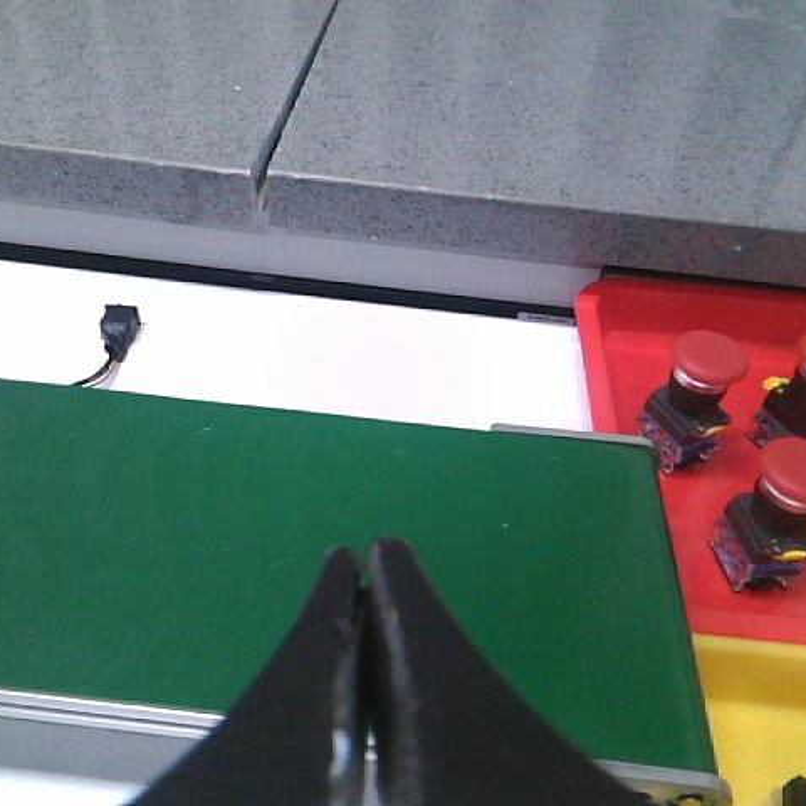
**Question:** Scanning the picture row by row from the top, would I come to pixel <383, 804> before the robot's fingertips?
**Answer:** No.

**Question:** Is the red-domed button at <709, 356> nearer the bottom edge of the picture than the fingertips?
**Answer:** No.

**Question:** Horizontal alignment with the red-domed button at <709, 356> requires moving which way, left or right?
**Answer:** Right.

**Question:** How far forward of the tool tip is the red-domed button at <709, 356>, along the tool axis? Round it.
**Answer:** 12 in.

